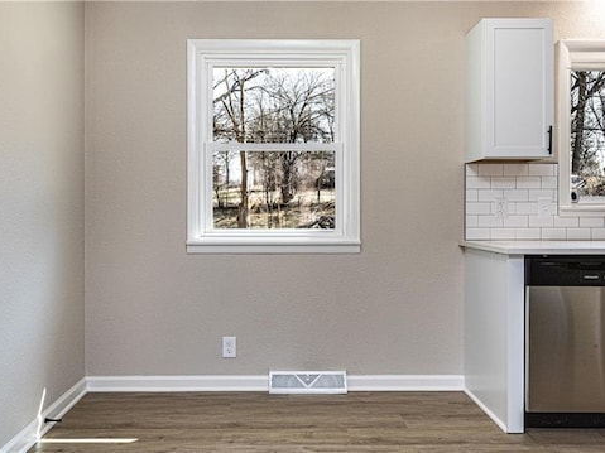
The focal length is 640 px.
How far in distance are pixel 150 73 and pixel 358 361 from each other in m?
2.10

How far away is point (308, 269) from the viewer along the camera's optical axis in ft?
12.6

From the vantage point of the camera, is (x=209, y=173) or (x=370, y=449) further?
(x=209, y=173)

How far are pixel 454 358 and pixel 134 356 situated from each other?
6.25ft

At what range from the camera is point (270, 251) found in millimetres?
3827

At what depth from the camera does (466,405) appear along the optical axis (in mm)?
3536

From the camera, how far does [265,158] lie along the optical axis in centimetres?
392

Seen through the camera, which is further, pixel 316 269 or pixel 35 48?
pixel 316 269

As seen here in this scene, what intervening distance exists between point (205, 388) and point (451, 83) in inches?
91.4

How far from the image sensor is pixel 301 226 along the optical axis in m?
3.94

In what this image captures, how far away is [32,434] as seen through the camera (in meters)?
2.96

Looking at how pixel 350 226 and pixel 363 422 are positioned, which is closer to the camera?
pixel 363 422

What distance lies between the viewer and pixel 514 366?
307cm

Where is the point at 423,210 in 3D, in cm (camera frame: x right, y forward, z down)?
(72, 384, -10)

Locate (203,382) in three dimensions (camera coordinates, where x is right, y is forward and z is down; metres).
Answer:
(-0.58, 3.81, 0.93)

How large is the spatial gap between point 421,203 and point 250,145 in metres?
1.08

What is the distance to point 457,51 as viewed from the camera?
12.5 ft

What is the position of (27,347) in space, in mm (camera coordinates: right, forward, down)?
(-1259, 2930, 554)

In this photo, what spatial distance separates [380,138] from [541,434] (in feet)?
5.98

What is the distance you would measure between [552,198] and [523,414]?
138 centimetres

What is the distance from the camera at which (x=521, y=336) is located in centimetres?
307
